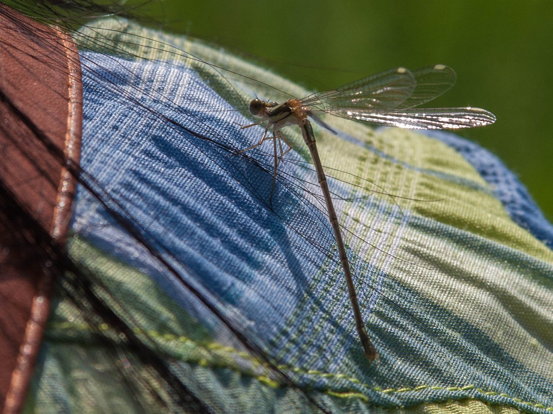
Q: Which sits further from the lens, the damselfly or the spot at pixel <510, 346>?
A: The damselfly is further away.
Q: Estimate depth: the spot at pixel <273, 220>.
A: 0.066 meters.
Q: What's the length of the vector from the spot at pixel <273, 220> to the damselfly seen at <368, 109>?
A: ~0.030 meters
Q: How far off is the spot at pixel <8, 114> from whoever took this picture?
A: 0.058 meters.
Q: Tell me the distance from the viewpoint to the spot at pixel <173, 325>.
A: The camera is 0.056 meters from the spot at pixel <173, 325>.
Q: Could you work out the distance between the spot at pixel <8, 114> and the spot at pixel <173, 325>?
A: Roughly 0.021 meters.
